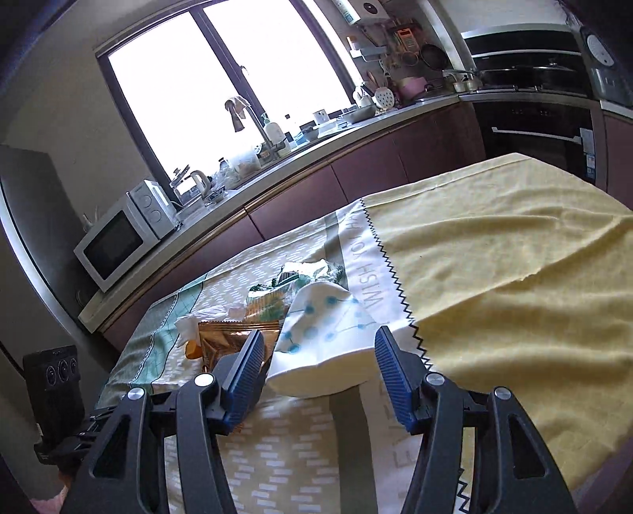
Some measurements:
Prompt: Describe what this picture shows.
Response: A two-fingered gripper with blue pads reaches over a cloth-covered table holding crumpled wrappers and a paper cup, in a kitchen with a long counter beneath a bright window.

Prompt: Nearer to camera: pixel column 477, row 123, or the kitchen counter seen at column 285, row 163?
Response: The kitchen counter seen at column 285, row 163

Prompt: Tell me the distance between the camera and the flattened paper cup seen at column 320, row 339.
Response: About 6.6 in

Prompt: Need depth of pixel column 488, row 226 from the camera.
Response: About 8.6 in

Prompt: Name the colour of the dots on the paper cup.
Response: The dots are light blue.

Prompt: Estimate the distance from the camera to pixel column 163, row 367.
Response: About 11.7 in

